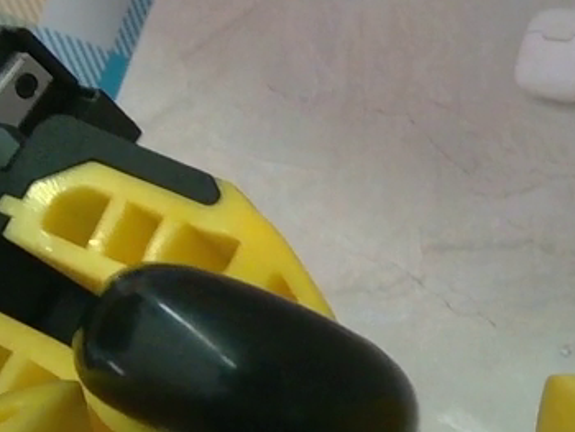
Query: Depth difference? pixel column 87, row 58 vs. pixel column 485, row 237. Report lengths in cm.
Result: 37.3
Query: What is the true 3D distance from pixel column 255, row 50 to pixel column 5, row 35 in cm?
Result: 38.2
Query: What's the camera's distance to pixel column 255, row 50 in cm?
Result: 51.2
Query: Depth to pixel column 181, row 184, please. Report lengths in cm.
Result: 11.5
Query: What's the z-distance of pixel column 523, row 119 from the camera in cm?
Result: 33.6
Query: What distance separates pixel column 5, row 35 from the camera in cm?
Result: 14.4
